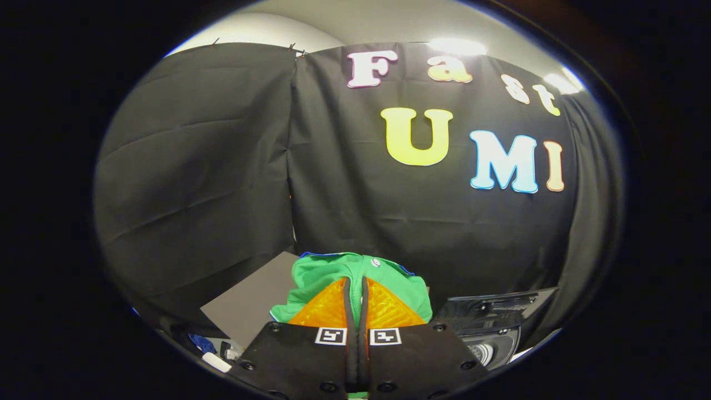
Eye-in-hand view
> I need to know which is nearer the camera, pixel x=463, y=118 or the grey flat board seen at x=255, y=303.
grey flat board seen at x=255, y=303
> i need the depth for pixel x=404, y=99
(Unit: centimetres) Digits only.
71.2
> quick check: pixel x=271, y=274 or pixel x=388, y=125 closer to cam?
pixel x=271, y=274
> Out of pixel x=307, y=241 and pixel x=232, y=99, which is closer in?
pixel x=232, y=99
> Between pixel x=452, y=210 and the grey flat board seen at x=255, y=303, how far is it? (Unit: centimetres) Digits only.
81.9
